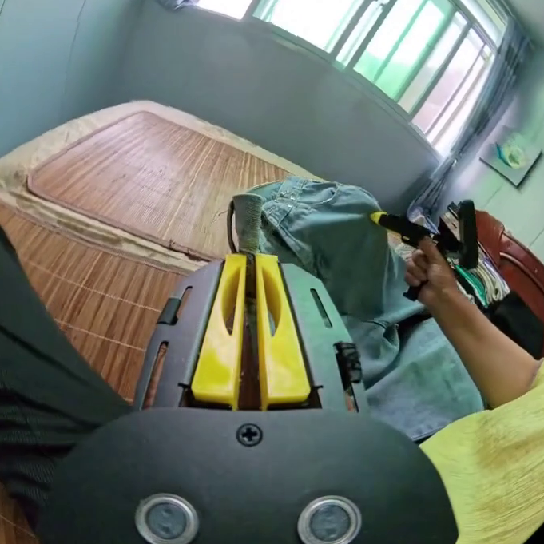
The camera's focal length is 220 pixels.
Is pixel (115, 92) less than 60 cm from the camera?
no

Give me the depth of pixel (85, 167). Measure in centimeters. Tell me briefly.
The z-distance from the camera to pixel (85, 167) is 36.1 cm.

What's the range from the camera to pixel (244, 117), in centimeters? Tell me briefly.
Measured from the camera, pixel (244, 117) is 143.7 cm away.

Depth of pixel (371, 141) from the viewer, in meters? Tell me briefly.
From where the picture was taken, pixel (371, 141) is about 1.653 m away.

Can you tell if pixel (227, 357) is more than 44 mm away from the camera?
yes

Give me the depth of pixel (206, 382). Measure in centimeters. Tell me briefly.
Pixel (206, 382) has a depth from the camera of 6.4 cm.

